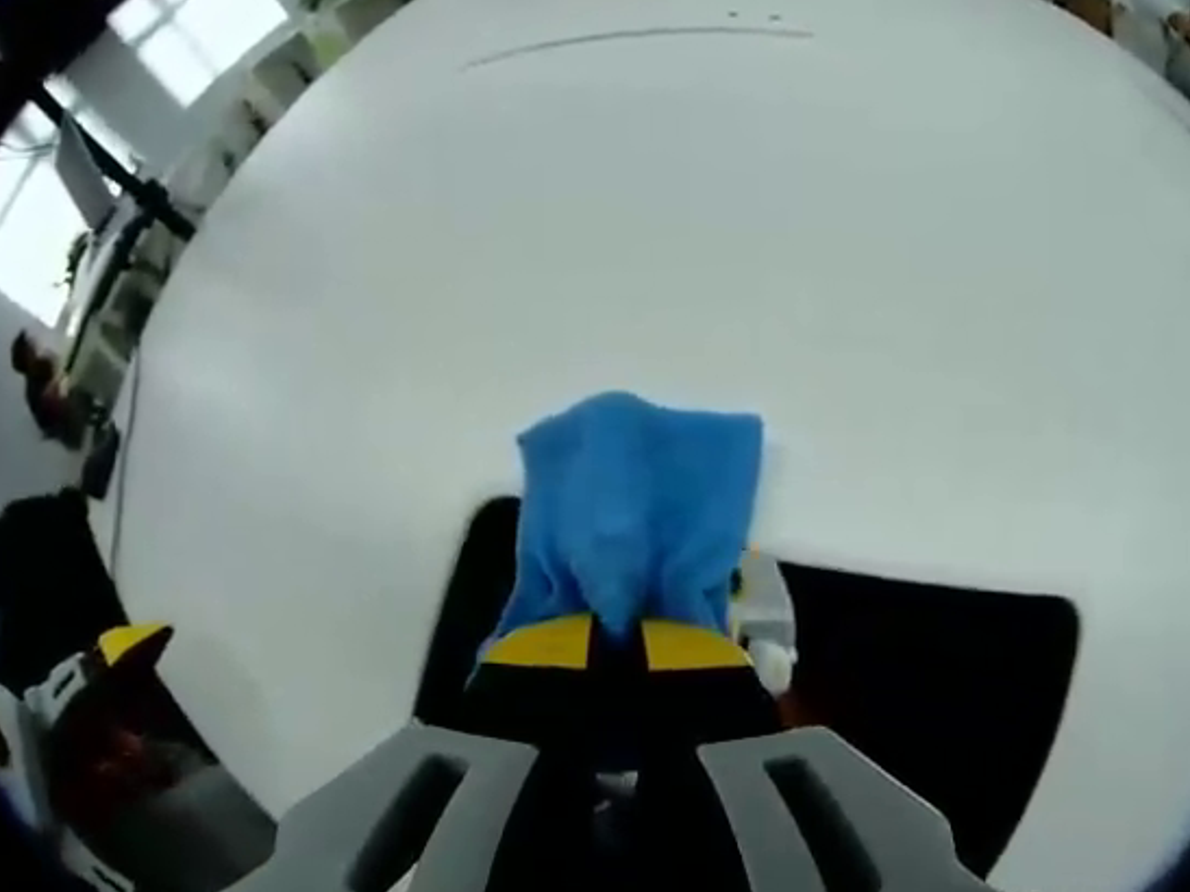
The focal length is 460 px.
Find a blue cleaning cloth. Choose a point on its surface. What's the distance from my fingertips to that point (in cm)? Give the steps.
Where the fingertips would meet: at (631, 600), depth ≈ 12.8 cm
Blue cleaning cloth: at (638, 488), depth ≈ 11.2 cm
Forward = object depth − fingertip depth = 11.2 − 12.8 = -1.6 cm
Right of the fingertips ≈ 0.0 cm
Down from the fingertips ≈ -3.7 cm
Distance = √(forward² + right² + down²) = √((-1.6)² + 0.0² + (-3.7)²) = 4.0 cm
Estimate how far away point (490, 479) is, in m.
0.168
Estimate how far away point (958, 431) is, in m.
0.126
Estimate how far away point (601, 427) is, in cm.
11.8
